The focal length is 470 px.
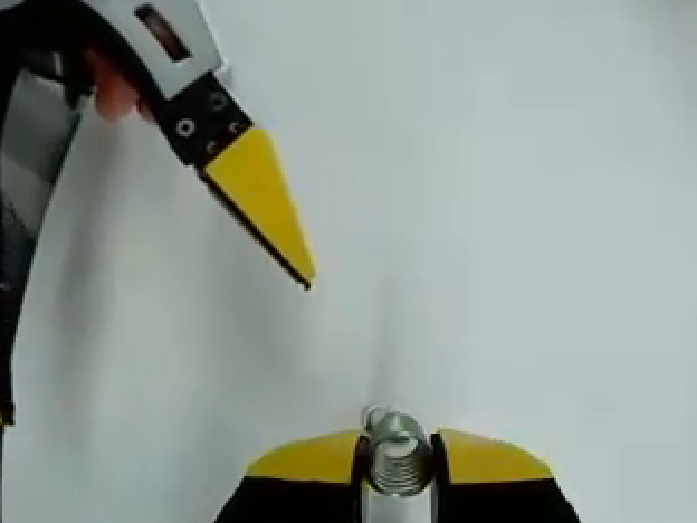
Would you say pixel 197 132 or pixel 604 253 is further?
pixel 604 253

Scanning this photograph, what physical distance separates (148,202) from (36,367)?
10.9 cm

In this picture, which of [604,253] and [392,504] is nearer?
[392,504]

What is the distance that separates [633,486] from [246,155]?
0.246m

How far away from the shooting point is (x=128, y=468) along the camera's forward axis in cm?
19.4

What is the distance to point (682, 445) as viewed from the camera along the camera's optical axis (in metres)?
0.207

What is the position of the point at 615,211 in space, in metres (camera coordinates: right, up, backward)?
(0.159, 0.028, -0.250)

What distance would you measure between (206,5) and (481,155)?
212 mm

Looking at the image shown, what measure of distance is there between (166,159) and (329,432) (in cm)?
16.6

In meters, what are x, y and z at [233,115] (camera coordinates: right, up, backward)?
(-0.036, 0.045, -0.139)

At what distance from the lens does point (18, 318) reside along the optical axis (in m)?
0.219

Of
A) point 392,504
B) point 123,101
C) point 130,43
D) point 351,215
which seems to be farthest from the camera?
point 351,215

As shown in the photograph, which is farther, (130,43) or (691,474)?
(691,474)

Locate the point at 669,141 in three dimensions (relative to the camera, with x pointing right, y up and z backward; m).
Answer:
(0.225, 0.081, -0.270)

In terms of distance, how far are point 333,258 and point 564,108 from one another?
0.586ft

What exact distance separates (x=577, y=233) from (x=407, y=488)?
0.191m

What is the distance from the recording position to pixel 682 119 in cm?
27.9

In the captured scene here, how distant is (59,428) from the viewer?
19.7 cm

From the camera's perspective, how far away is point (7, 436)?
0.193 m

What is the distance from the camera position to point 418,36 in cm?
28.1

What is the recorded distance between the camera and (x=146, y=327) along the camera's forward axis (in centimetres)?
21.6

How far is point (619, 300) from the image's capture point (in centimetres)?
23.3

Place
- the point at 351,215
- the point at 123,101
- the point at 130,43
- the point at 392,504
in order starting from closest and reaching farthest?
the point at 130,43, the point at 123,101, the point at 392,504, the point at 351,215
